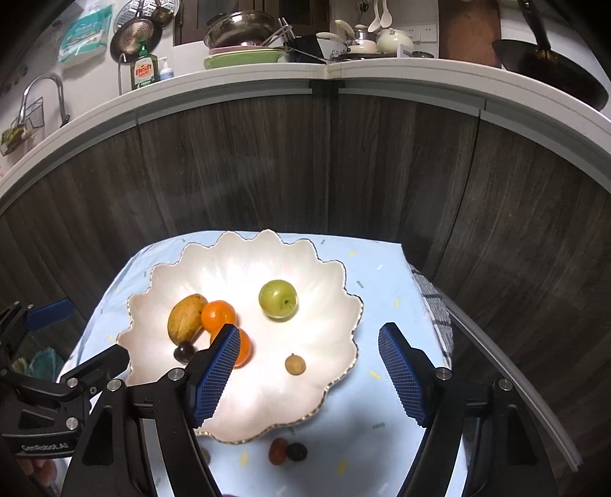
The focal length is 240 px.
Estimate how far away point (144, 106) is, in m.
0.295
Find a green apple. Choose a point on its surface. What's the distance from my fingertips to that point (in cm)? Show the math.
Where the fingertips would meet: at (311, 328), depth ≈ 12.9 cm
Green apple: at (277, 296), depth ≈ 27.6 cm
Forward = object depth - fingertip depth = 27.6 - 12.9 = 14.7 cm
Right of the fingertips ≈ -3.9 cm
Down from the fingertips ≈ 0.2 cm
Total distance = √(forward² + right² + down²) = √(14.7² + (-3.9)² + 0.2²) = 15.2 cm
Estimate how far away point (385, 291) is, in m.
0.333
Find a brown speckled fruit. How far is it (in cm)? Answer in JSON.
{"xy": [277, 454], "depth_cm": 16.8}
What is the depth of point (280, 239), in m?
0.335
